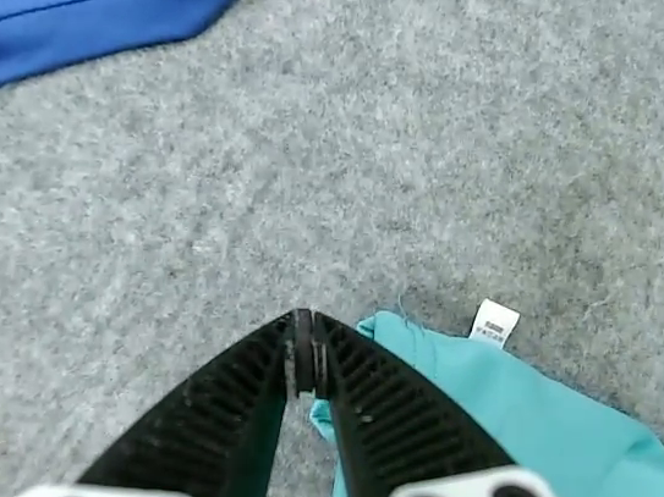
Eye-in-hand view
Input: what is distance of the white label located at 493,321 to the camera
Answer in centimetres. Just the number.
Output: 18.6
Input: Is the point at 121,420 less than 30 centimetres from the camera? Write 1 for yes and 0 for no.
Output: 1
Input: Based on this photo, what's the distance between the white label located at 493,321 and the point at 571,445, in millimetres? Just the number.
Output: 43
